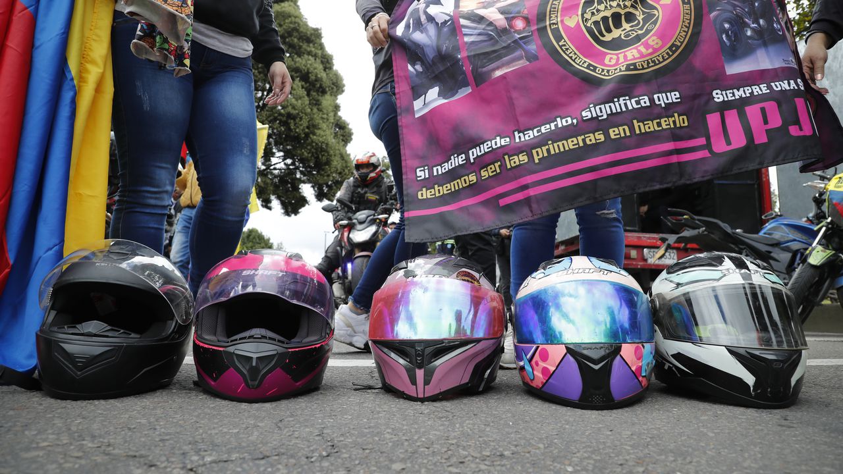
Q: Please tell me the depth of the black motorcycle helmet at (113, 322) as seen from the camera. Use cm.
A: Approximately 111.8 centimeters.
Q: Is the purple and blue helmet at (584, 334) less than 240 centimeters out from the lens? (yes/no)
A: Yes.
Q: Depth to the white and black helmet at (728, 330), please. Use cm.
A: Close to 101.9 centimeters.
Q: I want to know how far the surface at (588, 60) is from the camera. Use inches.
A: The surface at (588, 60) sits about 49.3 inches away.
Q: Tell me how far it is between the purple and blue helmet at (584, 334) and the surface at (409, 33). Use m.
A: They're about 0.794 meters apart.
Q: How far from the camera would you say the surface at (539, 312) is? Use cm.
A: Close to 106.3 centimeters.
